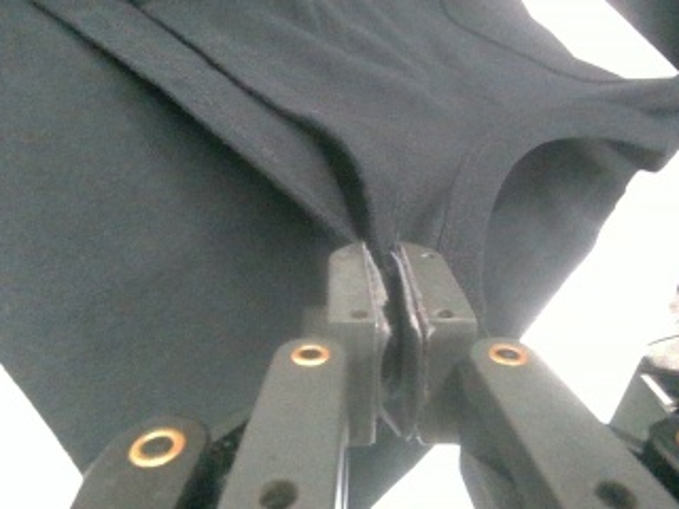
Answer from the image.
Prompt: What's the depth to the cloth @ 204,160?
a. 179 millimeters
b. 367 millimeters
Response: a

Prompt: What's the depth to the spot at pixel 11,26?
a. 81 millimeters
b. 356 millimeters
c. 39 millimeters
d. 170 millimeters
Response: d

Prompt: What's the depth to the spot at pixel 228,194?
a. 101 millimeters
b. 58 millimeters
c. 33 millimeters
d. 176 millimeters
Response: d

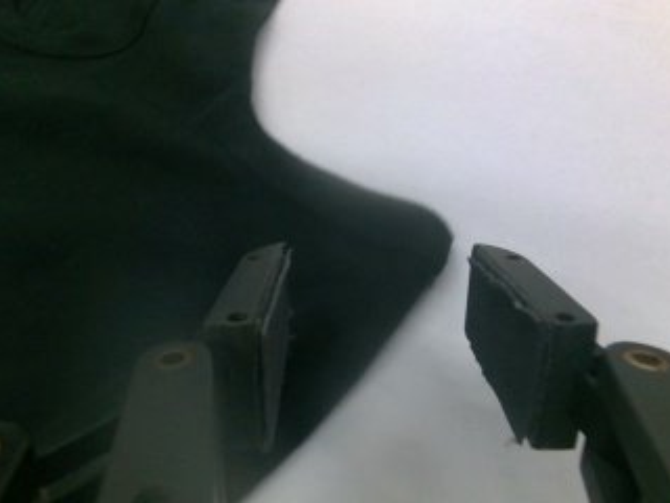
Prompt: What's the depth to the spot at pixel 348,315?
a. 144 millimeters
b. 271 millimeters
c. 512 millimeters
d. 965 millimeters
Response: a

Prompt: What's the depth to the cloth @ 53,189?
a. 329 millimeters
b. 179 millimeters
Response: b

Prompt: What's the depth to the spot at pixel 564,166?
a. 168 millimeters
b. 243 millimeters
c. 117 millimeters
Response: a

